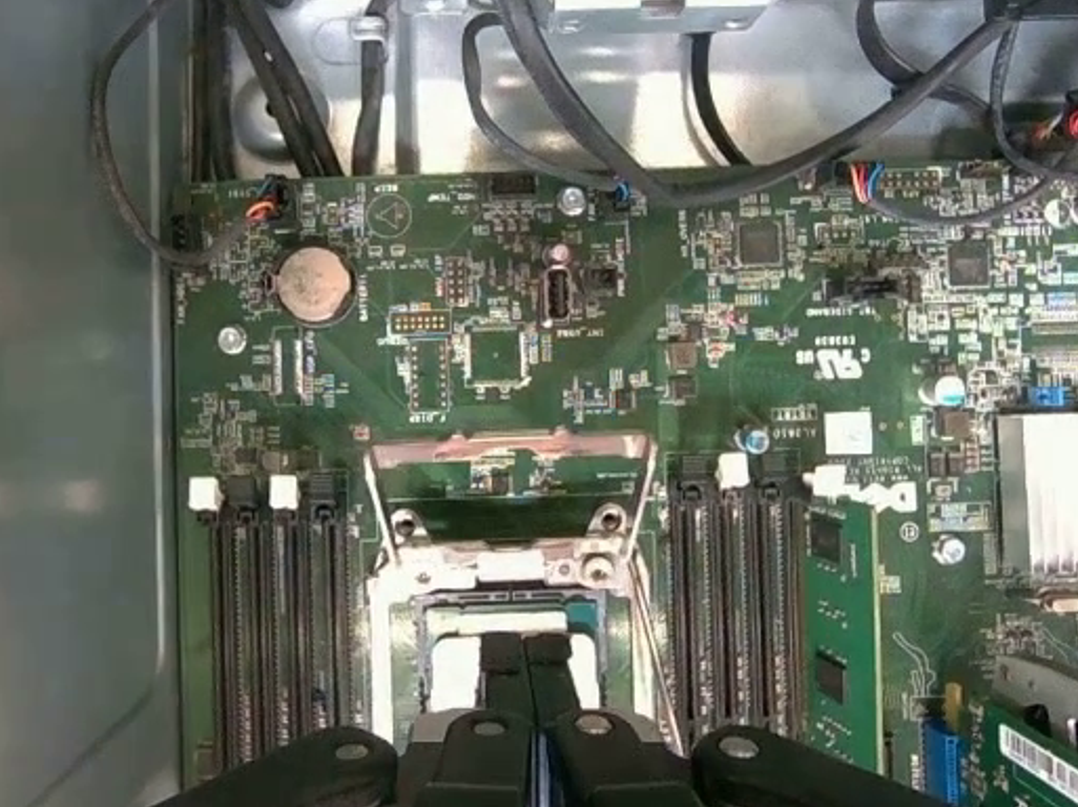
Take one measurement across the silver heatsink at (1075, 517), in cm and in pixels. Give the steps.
True size ≈ 4.2 cm
Endpoints: (1075, 415), (1075, 574)
Apparent size = 574 - 415 = 159 px
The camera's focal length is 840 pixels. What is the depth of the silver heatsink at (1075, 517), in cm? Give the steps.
Depth = focal length × true size / apparent size = 840 × 4.2 / 159 = 22.2 cm
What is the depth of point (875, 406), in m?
0.228
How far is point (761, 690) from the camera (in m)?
0.222
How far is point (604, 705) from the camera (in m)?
0.220
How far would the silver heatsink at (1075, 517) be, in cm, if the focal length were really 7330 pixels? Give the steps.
Depth = focal length × true size / apparent size = 7330 × 4.2 / 159 = 193.6 cm
